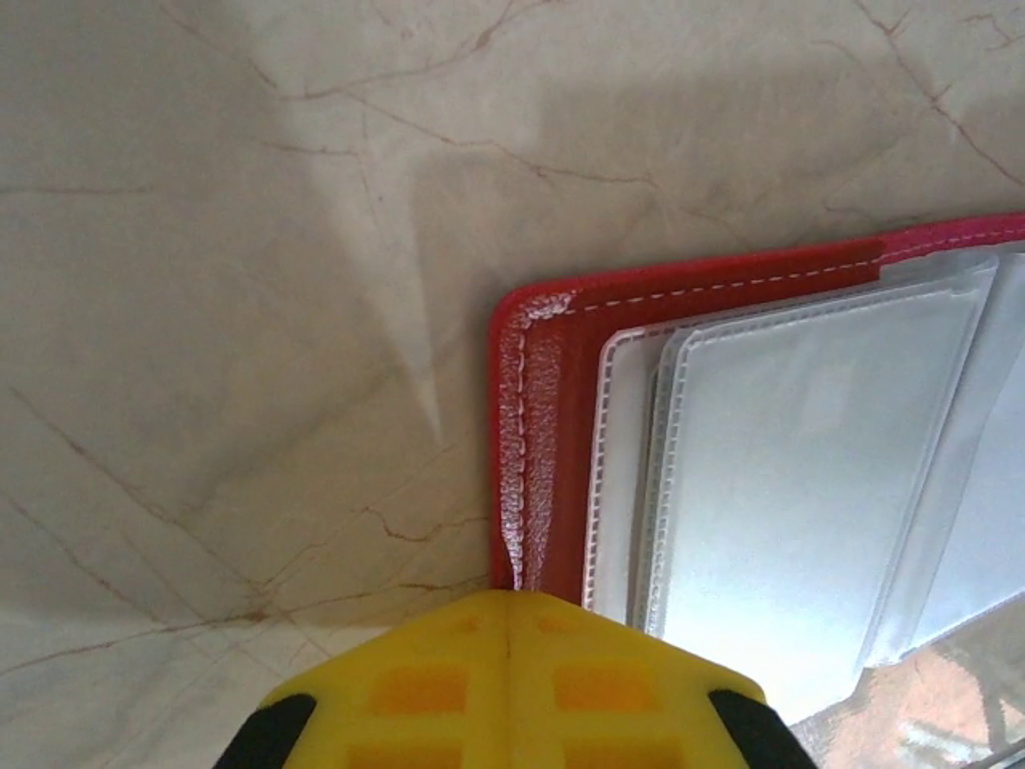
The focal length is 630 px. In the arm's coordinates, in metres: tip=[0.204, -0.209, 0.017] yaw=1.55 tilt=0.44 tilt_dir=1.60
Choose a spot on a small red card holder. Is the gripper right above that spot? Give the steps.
Small red card holder: at (553, 327)
Where the gripper would land: (500, 611)
Gap right in the image: about 0.005 m
Gap up in the image: about 0.046 m
Image right, in the arm's axes = (cos(yaw), sin(yaw)) = (cos(1.55), sin(1.55)) = (0.021, 1.000)
Image up, in the arm's axes = (-sin(yaw), cos(yaw)) = (-1.000, 0.021)
Move = gap right * image right + gap up * image up = 0.005 * (0.021, 1.000) + 0.046 * (-1.000, 0.021) = (-0.046, 0.006) m
Goal = tip + move = (0.204, -0.209) + (-0.046, 0.006) = (0.158, -0.203) m
Distance to move = sqrt((-0.046)^2 + 0.006^2) = 0.046 m
Lined up (within 0.02 m)? 0.046 >= 0.02, so no
